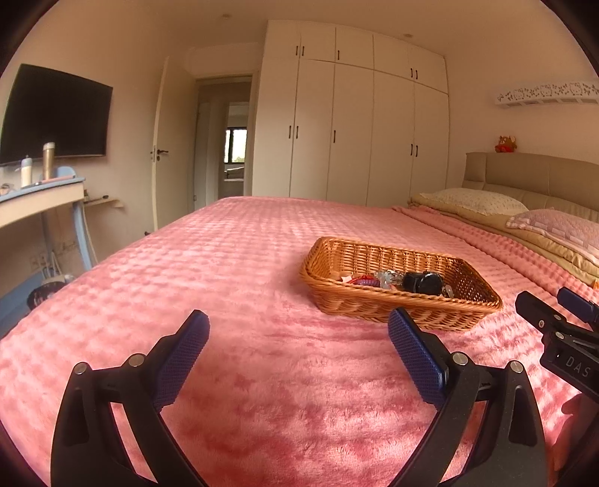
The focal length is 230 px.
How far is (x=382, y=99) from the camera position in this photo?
1.847 meters

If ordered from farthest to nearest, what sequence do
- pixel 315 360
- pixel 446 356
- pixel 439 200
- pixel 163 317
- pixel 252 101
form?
1. pixel 252 101
2. pixel 439 200
3. pixel 163 317
4. pixel 315 360
5. pixel 446 356

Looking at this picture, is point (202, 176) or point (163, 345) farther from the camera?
point (202, 176)

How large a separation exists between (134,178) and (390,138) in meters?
2.437

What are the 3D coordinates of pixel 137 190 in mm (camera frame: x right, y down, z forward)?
(-1453, -510, 1651)

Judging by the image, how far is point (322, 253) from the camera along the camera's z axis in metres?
0.380

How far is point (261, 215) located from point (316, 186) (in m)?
1.362

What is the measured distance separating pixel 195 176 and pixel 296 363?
4.051 metres

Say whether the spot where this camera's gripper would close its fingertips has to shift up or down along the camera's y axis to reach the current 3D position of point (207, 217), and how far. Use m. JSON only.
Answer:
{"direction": "up", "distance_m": 0.149}

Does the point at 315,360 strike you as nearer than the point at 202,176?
Yes

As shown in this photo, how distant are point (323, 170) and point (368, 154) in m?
0.483

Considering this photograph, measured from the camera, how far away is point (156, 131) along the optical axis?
5.438ft

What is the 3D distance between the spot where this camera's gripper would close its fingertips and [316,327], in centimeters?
14.8

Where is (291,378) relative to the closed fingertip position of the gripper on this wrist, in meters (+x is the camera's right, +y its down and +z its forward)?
(-0.007, 0.084, 0.055)

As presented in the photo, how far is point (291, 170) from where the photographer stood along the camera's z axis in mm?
2052

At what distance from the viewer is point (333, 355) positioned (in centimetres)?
21.9

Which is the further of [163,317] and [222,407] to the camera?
[163,317]

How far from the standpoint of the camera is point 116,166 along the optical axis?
1.322 metres

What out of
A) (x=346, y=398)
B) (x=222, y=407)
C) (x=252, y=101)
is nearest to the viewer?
(x=222, y=407)

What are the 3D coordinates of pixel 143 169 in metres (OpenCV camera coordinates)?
(-1.432, -0.717, 1.682)

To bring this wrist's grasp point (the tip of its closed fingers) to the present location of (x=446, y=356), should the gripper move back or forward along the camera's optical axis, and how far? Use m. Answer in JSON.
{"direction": "back", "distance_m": 0.062}

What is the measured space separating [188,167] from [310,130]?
166.9cm

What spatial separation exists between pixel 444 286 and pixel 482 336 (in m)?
0.143

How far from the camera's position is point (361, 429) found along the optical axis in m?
0.133

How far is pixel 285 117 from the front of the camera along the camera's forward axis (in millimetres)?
1885

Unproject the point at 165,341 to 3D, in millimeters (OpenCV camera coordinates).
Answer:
(-55, 39, 78)

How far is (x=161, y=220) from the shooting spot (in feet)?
6.744
